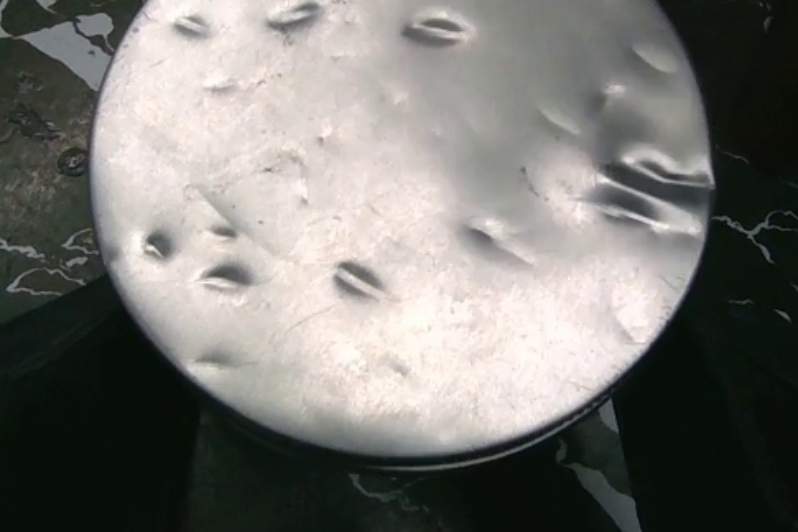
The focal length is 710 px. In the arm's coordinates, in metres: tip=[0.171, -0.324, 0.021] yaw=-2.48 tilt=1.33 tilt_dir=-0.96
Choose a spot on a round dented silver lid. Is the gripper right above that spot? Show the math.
Round dented silver lid: pixel (399, 162)
Going straight down, the gripper lands at: (401, 253)
Offset right in the image ≈ -0.011 m
Offset up in the image ≈ -0.009 m (as if seen from straight overhead; perspective puts the point's pixel above the landing spot)
Image right, in the arm's axes = (cos(yaw), sin(yaw)) = (cos(-2.48), sin(-2.48)) = (-0.789, -0.614)
Image up, in the arm's axes = (-sin(yaw), cos(yaw)) = (0.614, -0.789)
Move = offset right × image right + offset up × image up = -0.011 × (-0.789, -0.614) + (-0.009) × (0.614, -0.789) = (0.003, 0.014) m
Goal = tip + move = (0.171, -0.324) + (0.003, 0.014) = (0.174, -0.310) m
Distance to move = √(0.003² + 0.014²) = 0.014 m
Lined up (within 0.02 m)? 0.014 < 0.02, so yes
